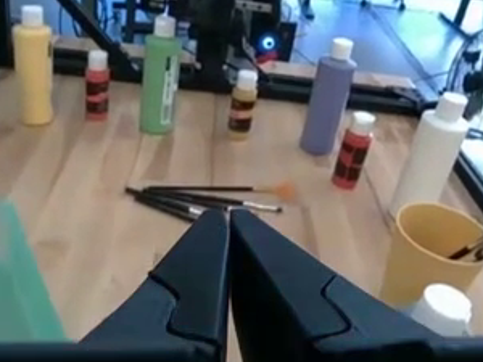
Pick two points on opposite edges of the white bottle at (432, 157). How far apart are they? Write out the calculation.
Actual size ≈ 4.5 cm
Edges: (412, 149), (452, 165)
Size in pixels = sqrt((452 - 412)^2 + (165 - 149)^2) = 43 px
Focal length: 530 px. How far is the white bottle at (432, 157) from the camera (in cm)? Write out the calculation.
Depth = focal length * actual size / size in pixels = 530 * 4.5 / 43 = 55.5 cm
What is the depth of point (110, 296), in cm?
48.4
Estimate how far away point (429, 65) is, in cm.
348.7
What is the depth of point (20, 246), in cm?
47.4
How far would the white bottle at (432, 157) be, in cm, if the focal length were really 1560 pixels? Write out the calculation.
Depth = focal length * actual size / size in pixels = 1560 * 4.5 / 43 = 163.3 cm
